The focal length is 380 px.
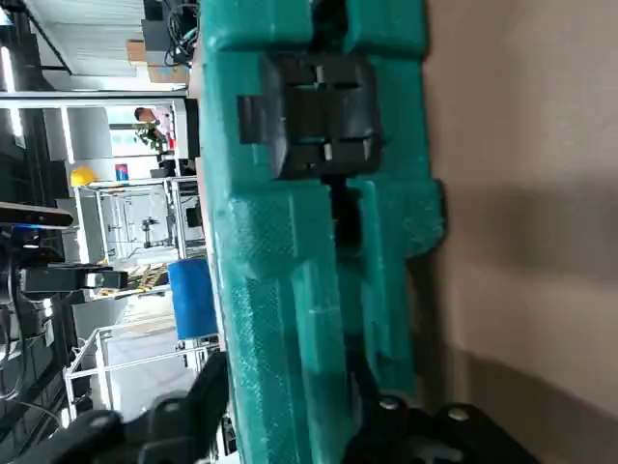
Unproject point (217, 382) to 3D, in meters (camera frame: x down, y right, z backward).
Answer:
(0.052, -0.032, -0.130)

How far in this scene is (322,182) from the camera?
14.3 cm

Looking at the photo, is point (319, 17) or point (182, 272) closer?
point (319, 17)

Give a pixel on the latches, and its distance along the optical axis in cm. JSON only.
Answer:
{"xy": [310, 115], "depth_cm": 13.3}

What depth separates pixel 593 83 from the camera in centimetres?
9.6

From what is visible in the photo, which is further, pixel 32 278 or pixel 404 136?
pixel 32 278

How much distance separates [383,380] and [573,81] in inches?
4.57

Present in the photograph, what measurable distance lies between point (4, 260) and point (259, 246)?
0.50 meters

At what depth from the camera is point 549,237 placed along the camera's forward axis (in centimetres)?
11.3

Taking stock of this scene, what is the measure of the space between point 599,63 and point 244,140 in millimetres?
106

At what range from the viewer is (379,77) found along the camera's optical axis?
14.9 cm

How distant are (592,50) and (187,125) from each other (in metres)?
1.05

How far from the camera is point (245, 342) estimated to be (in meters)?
0.14

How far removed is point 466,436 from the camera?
9.0 centimetres

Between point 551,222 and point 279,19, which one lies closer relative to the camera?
point 551,222

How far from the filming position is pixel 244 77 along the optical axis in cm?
13.5

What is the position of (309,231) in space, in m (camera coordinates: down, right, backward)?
(-0.001, 0.000, -0.133)

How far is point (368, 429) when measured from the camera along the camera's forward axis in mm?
92
